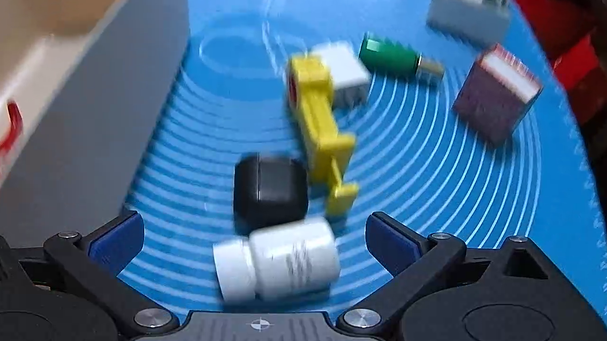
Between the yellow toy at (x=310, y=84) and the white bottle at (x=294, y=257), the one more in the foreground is the white bottle.
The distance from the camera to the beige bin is 140 mm.
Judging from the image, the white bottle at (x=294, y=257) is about 60 mm long.
